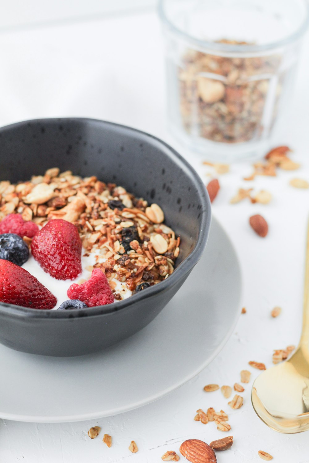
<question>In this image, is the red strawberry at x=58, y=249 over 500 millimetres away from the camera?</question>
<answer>Nope</answer>
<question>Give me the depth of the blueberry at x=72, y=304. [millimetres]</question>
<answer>368</answer>
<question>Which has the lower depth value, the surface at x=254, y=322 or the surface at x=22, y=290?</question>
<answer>surface at x=22, y=290</answer>
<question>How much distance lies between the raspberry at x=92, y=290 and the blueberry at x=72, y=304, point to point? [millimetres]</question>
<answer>13</answer>
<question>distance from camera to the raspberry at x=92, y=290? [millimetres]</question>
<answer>376</answer>
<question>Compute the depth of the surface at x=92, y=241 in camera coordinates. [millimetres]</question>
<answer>417</answer>
